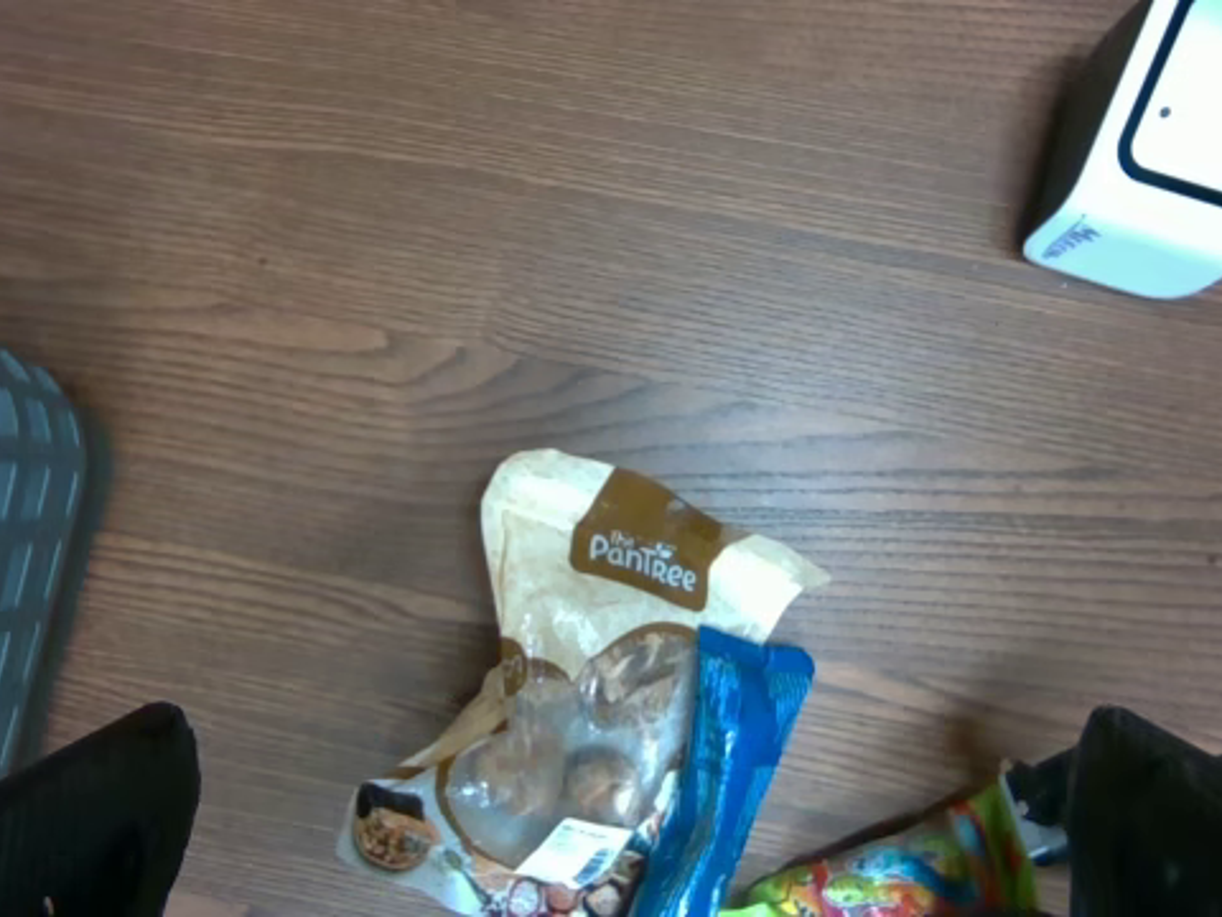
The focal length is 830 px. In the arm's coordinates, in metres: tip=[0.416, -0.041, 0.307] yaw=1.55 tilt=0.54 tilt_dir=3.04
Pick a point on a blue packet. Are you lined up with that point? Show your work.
Blue packet: at (752, 676)
Where the gripper would land: (587, 591)
Error right in the picture: about 0.077 m
Error up in the picture: about -0.039 m
Picture right, in the arm's axes = (cos(yaw), sin(yaw)) = (cos(1.55), sin(1.55)) = (0.021, 1.000)
Picture up, in the arm's axes = (-sin(yaw), cos(yaw)) = (-1.000, 0.021)
Move = error right * picture right + error up * picture up = 0.077 * (0.021, 1.000) + (-0.039) * (-1.000, 0.021) = (0.041, 0.076) m
New position = tip + move = (0.416, -0.041) + (0.041, 0.076) = (0.457, 0.035) m
Length of the move = sqrt(0.041^2 + 0.076^2) = 0.086 m
Lined up (within 0.02 m)? 0.086 >= 0.02, so no
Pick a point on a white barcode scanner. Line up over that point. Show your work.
White barcode scanner: at (1205, 92)
Where the gripper would land: (587, 591)
Error right in the picture: about 0.263 m
Error up in the picture: about 0.218 m
Picture right, in the arm's axes = (cos(yaw), sin(yaw)) = (cos(1.55), sin(1.55)) = (0.021, 1.000)
Picture up, in the arm's axes = (-sin(yaw), cos(yaw)) = (-1.000, 0.021)
Move = error right * picture right + error up * picture up = 0.263 * (0.021, 1.000) + 0.218 * (-1.000, 0.021) = (-0.212, 0.268) m
New position = tip + move = (0.416, -0.041) + (-0.212, 0.268) = (0.204, 0.227) m
Length of the move = sqrt((-0.212)^2 + 0.268^2) = 0.342 m
Lined up to begin with (within 0.02 m)? 0.342 >= 0.02, so no
